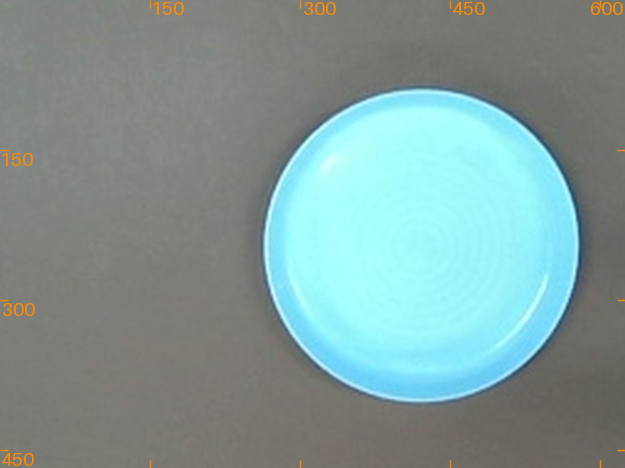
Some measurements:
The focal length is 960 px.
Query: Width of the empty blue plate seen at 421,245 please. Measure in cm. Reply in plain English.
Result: Around 18.7 centimetres, I'd say.
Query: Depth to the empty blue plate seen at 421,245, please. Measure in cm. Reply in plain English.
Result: The depth is 58.2 centimetres.
